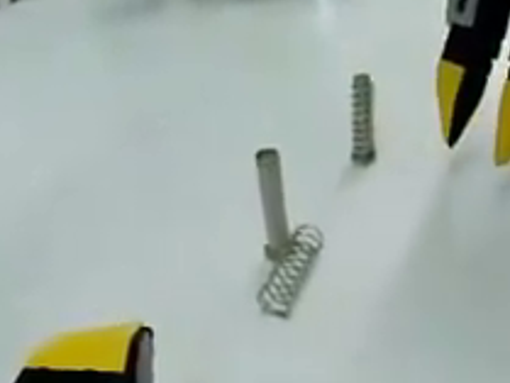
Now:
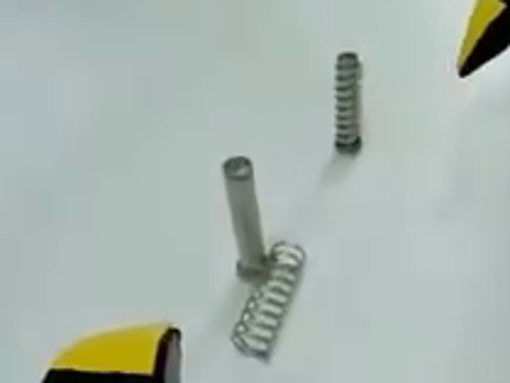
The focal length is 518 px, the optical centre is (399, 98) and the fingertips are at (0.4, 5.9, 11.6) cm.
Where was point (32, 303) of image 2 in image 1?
[52, 302]
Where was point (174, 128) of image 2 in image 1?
[198, 149]
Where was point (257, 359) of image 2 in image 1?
[278, 318]
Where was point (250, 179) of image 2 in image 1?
[277, 168]
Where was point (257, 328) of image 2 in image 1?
[279, 293]
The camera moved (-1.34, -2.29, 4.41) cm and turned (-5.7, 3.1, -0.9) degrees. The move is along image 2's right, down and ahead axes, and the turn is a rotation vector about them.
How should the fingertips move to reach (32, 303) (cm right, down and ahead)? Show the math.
In image 1: (52, 302)
Lens distortion: too large to triangulate
Depth ≈ 17.5 cm
Right of the camera ≈ -16.4 cm
Down from the camera ≈ 9.2 cm
Offset = (right, down, depth) - fingertips = (-16.4, 9.2, 17.5) - (0.4, 5.9, 11.6) = (-16.8, 3.3, 5.9) cm
Would the fingertips close on that exact spot? no
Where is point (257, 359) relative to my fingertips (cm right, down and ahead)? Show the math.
In image 1: (278, 318)
Lens distortion: too large to triangulate
Depth ≈ 17.2 cm
Right of the camera ≈ -5.3 cm
Down from the camera ≈ 9.9 cm
Offset = (right, down, depth) - fingertips = (-5.3, 9.9, 17.2) - (0.4, 5.9, 11.6) = (-5.7, 4.0, 5.6) cm
Would the fingertips close on that exact spot? no
